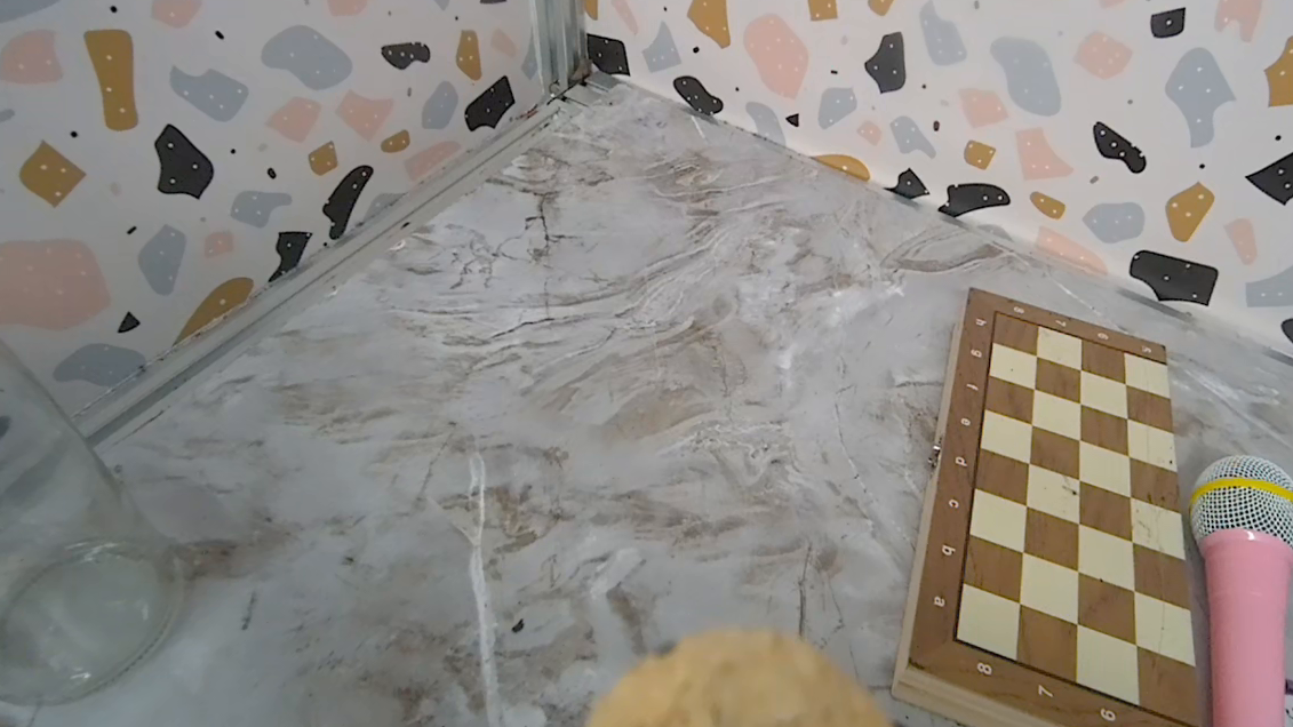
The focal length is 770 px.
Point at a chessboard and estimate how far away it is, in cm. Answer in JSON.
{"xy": [1051, 653], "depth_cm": 32.6}
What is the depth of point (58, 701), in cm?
30.5
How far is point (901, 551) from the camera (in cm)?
38.5
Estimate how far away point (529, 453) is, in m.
0.402
